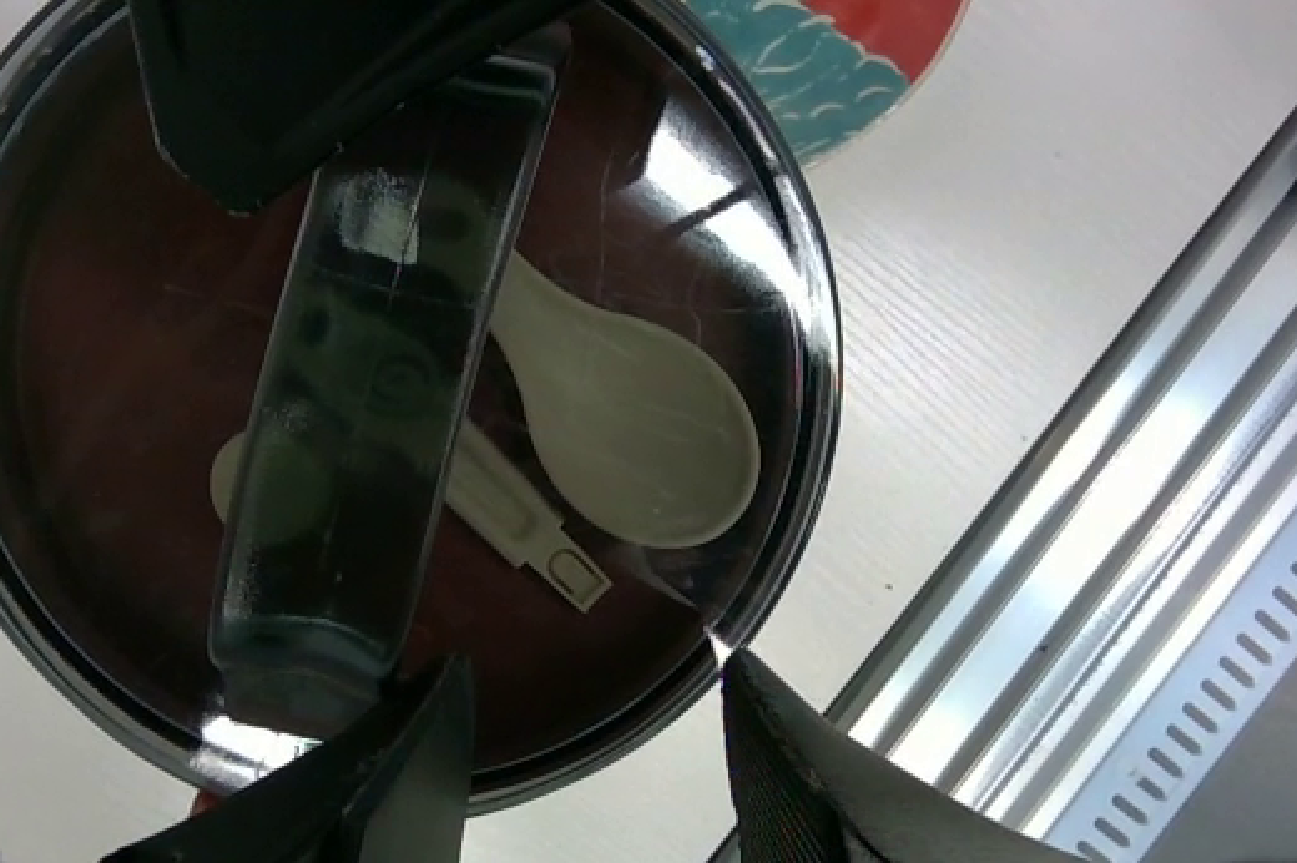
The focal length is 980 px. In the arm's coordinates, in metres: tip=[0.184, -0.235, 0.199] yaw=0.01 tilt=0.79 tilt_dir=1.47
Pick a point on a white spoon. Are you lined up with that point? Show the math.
White spoon: at (639, 425)
Where the gripper would land if lowered straight down: (580, 654)
Error right in the picture ≈ 0.009 m
Error up in the picture ≈ 0.038 m
Picture right, in the arm's axes = (cos(yaw), sin(yaw)) = (cos(0.01), sin(0.01)) = (1.000, 0.010)
Picture up, in the arm's axes = (-sin(yaw), cos(yaw)) = (-0.010, 1.000)
Move = error right · picture right + error up · picture up = 0.009 · (1.000, 0.010) + 0.038 · (-0.010, 1.000) = (0.009, 0.038) m
Target = tip + move = (0.184, -0.235) + (0.009, 0.038) = (0.193, -0.197) m
Distance to move = √(0.009² + 0.038²) = 0.039 m
Lined up (within 0.02 m)? 0.039 ≥ 0.02, so no
